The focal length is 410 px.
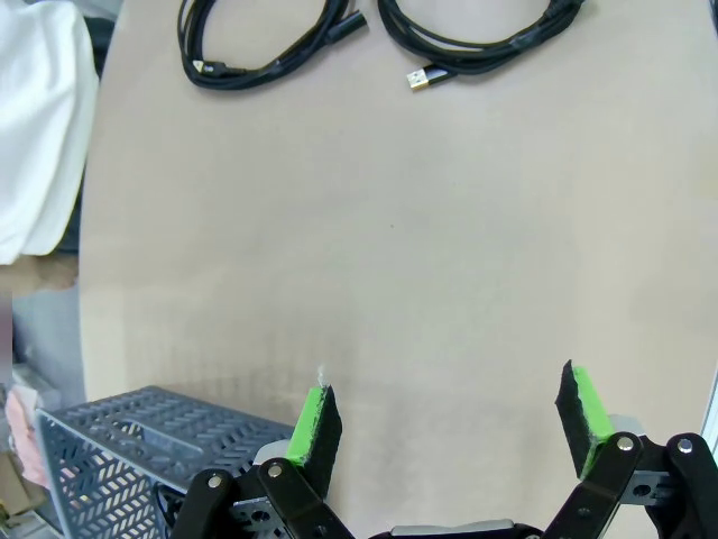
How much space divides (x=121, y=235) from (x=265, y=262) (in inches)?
6.76

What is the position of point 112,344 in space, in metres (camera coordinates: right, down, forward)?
(-0.257, 0.070, 0.365)

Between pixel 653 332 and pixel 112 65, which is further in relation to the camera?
pixel 112 65

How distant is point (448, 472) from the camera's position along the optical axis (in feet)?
0.886

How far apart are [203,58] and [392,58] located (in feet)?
0.577

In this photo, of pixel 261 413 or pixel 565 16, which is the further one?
pixel 261 413

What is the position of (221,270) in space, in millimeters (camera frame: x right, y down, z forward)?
(-112, -5, 316)

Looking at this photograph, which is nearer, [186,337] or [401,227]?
[401,227]

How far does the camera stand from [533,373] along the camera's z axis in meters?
0.250

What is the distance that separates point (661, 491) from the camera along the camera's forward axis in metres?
0.076

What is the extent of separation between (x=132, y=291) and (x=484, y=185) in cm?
32.3

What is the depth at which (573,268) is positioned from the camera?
23.9cm

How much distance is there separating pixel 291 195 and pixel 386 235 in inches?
3.07

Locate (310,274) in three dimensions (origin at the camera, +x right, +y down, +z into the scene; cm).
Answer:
(-3.6, -0.1, 29.2)

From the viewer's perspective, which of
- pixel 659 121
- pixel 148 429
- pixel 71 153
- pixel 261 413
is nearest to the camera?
pixel 659 121

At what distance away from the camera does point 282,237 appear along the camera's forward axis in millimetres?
297

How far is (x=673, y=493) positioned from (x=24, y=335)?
9.328 ft

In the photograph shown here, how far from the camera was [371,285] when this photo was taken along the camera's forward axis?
279mm

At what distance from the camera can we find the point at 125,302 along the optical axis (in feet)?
1.163

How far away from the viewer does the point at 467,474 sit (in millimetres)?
266

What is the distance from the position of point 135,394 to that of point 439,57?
1.211ft

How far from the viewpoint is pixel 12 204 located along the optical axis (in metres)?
0.317

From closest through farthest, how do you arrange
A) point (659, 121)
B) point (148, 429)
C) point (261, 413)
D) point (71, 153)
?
point (659, 121) < point (148, 429) < point (261, 413) < point (71, 153)
